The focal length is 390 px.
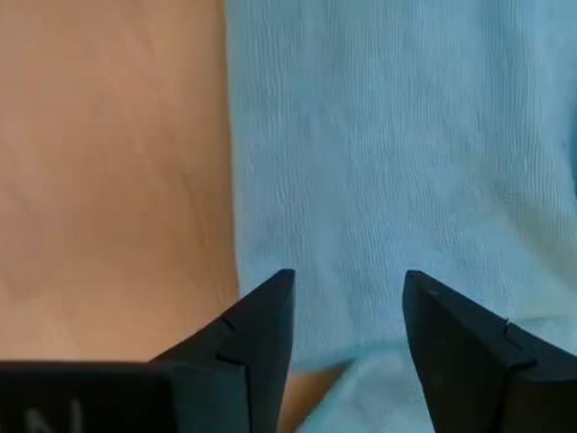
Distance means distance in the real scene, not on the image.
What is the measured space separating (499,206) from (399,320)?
0.074 meters

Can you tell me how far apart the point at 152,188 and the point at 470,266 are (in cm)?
14.4

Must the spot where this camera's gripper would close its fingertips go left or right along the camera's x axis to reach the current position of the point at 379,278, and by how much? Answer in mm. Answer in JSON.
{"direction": "right", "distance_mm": 23}

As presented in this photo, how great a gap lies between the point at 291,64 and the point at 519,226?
0.134 metres

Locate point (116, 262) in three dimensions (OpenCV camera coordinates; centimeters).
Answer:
(-5.8, 1.6, 13.5)

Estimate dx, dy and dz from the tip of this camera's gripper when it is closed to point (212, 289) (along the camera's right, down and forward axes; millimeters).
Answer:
(-46, 7, 39)

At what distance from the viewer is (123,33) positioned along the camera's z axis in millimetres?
128

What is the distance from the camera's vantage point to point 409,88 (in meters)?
0.163

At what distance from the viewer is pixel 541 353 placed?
5.9cm

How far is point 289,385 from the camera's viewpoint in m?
0.162

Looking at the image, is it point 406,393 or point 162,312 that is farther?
point 406,393

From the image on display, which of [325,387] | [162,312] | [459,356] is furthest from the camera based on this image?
[325,387]

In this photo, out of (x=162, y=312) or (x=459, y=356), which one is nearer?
(x=459, y=356)

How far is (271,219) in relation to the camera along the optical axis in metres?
0.151

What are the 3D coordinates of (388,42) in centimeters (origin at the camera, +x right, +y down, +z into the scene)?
(4.1, -7.1, 15.7)

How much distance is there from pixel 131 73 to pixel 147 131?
19mm

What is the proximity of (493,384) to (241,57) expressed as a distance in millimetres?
126

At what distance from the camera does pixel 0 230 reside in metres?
0.124

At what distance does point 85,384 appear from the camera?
0.117ft

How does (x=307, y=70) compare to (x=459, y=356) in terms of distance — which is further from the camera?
(x=307, y=70)

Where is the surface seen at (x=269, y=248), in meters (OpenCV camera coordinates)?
(-0.007, 0.012, 0.152)

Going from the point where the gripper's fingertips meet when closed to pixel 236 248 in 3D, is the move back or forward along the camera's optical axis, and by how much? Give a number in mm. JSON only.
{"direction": "forward", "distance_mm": 40}

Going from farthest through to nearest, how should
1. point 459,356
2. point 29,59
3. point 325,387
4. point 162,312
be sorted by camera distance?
point 325,387
point 162,312
point 29,59
point 459,356

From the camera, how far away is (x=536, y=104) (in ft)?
0.589

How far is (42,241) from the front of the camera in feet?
0.419

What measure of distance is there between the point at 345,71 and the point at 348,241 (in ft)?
0.225

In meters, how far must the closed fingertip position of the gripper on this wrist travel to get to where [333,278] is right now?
0.055
